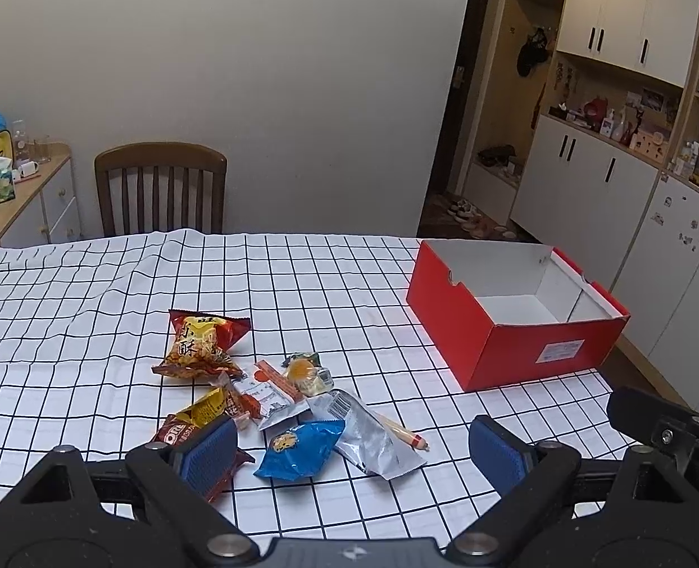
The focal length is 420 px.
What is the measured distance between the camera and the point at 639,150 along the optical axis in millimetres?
1910

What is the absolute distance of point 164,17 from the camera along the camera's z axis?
991mm

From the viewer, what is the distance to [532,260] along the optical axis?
702 mm

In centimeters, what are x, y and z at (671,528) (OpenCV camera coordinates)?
(5.7, 4.1, 4.7)

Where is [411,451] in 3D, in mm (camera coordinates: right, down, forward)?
(64, 171, 404)

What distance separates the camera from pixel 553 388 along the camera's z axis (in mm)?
533

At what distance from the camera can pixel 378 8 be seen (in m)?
1.171

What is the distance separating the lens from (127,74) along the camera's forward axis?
104.5 centimetres

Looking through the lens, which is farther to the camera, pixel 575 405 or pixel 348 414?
pixel 575 405

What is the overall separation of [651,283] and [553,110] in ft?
4.357

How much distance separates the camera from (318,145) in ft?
4.552

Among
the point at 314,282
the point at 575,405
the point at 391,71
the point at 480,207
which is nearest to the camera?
the point at 575,405

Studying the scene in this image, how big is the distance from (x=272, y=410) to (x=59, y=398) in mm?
259

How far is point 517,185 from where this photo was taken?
2.735 metres

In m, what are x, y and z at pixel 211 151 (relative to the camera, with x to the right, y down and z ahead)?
(-0.409, -0.400, 1.170)

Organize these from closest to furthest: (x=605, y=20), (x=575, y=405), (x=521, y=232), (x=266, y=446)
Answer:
(x=266, y=446) < (x=575, y=405) < (x=605, y=20) < (x=521, y=232)

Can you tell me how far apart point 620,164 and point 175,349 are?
2334 mm

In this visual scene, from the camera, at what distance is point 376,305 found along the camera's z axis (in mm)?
643

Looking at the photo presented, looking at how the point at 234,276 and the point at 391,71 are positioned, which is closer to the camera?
the point at 234,276

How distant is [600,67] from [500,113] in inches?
42.01

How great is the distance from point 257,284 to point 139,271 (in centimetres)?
19.5

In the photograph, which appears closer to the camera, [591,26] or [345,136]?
[345,136]

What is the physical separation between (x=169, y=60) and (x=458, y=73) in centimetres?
253.3
